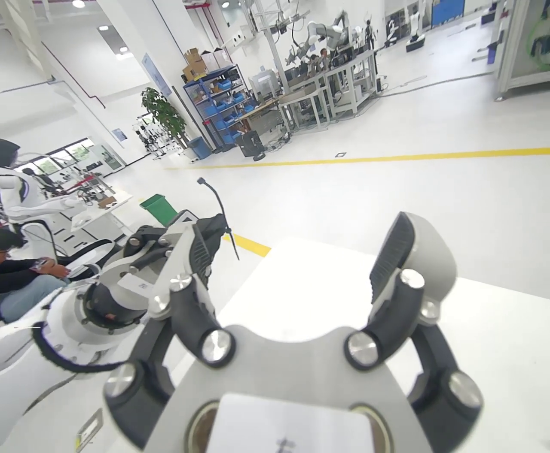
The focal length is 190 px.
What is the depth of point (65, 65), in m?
4.655
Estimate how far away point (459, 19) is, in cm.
514.9
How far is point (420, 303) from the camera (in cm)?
6.7
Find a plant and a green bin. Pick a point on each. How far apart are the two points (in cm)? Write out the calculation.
Plant: at (163, 112), depth: about 470.3 cm
Green bin: at (157, 206), depth: about 224.8 cm
Offset across the image: about 285.4 cm
Depth offset = 470.3 - 224.8 = 245.5 cm
Total distance = sqrt(offset across the image^2 + depth offset^2) = sqrt(285.4^2 + 245.5^2) = 376.5 cm
